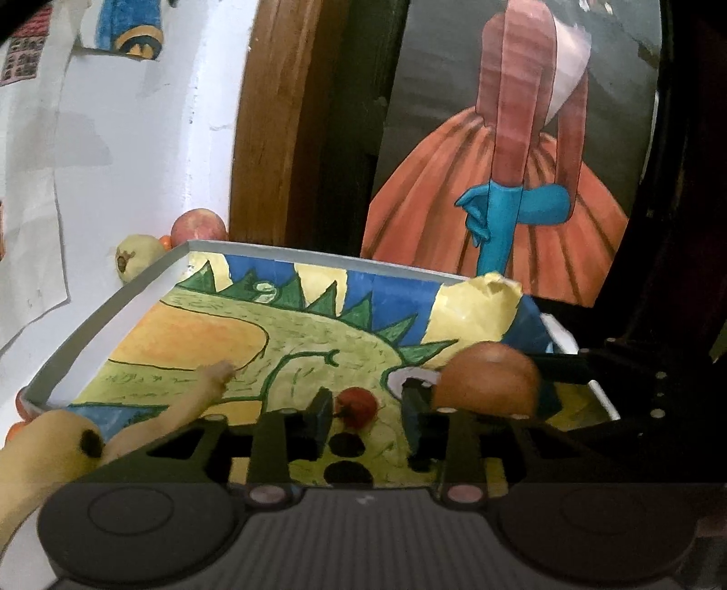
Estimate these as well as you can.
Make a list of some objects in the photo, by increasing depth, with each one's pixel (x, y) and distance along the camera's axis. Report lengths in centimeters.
small red fruit: [357, 407], 18.7 cm
painted tray: [293, 324], 27.9 cm
pink apple: [201, 223], 33.2 cm
painting of orange dress: [504, 185], 58.1 cm

